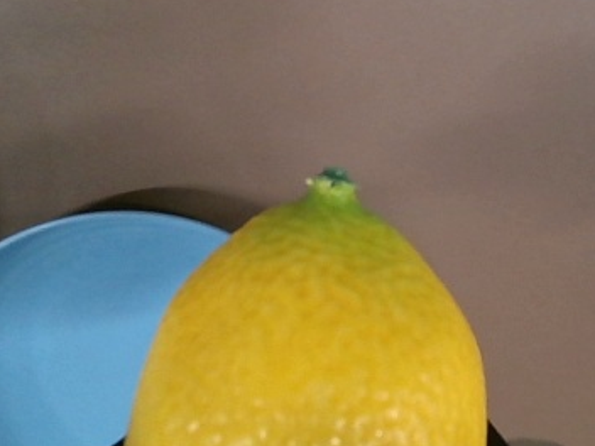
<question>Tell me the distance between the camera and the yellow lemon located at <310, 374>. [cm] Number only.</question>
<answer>9.1</answer>
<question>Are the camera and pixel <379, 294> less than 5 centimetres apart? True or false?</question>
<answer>False.</answer>
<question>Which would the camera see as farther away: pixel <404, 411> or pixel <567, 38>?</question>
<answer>pixel <567, 38></answer>
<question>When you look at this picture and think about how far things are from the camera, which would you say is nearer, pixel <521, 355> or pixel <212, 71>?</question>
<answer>pixel <212, 71></answer>
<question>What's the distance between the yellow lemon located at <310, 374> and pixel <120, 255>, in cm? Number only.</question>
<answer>22.6</answer>
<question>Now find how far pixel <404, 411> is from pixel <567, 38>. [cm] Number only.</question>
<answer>23.7</answer>
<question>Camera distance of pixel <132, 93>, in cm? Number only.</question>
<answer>28.6</answer>
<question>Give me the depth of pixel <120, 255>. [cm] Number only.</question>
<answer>30.3</answer>
